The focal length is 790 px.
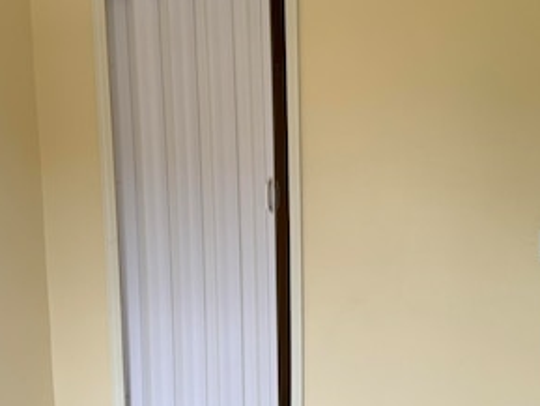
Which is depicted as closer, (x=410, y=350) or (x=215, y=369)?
(x=410, y=350)

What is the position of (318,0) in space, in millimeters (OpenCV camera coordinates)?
(185, -745, 2966)

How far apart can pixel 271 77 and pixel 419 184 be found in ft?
2.55

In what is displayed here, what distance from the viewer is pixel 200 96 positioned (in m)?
3.38

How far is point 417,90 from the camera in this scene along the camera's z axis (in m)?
2.77

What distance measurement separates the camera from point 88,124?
12.0 feet

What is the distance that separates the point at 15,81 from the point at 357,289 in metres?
1.81

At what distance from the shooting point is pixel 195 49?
337 cm

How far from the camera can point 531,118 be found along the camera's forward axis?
255 cm

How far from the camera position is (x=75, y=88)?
368 cm

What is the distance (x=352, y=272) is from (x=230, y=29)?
109 cm

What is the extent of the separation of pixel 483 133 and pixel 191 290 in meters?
1.51

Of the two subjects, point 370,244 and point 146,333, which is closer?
point 370,244

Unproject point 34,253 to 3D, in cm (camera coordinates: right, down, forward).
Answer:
(-106, 24, 382)

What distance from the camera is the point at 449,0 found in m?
2.68

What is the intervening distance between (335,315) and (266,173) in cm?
64

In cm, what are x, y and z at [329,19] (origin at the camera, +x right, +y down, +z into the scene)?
(23, -67, 295)

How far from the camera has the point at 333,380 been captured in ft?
10.1

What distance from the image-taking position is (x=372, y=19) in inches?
112

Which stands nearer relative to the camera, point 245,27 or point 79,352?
point 245,27

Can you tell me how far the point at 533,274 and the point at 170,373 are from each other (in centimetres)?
178
